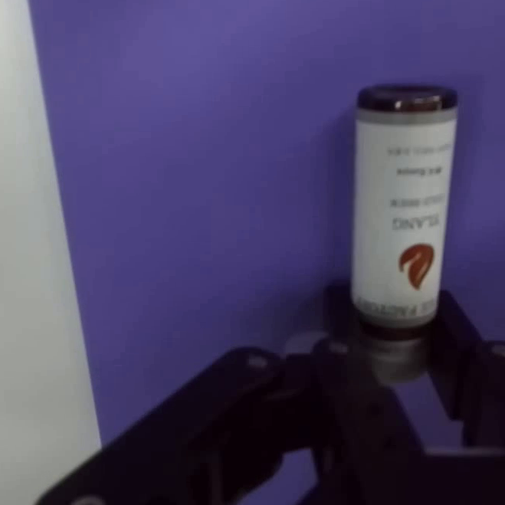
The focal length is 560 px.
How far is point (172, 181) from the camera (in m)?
0.161
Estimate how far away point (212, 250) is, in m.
0.171
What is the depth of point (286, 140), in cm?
15.7
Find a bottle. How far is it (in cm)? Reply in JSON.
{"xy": [406, 113], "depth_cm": 12.9}
